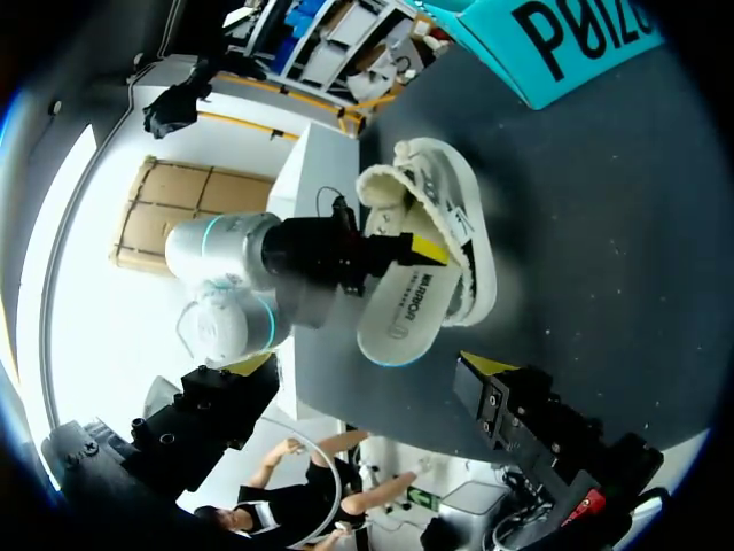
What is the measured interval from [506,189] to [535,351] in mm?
176

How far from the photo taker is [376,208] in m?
0.277

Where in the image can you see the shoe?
(447, 230)

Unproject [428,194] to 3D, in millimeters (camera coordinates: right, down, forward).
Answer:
(57, -74, 217)

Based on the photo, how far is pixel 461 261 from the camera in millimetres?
204

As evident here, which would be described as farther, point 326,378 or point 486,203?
point 326,378

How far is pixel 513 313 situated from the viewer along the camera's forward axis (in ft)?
0.693

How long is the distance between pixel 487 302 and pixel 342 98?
2.588 m

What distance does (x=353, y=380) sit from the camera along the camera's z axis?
43.0 centimetres

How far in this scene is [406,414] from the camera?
304mm

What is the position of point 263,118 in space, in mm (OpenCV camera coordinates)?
(-940, -1382, 1725)

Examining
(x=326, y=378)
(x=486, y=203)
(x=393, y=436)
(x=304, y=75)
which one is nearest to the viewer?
(x=486, y=203)

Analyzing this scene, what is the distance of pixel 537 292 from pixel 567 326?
0.047 meters

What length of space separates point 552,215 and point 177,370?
67.43 inches

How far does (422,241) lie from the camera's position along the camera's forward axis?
0.736 feet

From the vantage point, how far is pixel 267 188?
158.3 centimetres

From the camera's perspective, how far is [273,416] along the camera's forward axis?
4.392 ft

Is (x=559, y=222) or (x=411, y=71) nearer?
(x=559, y=222)
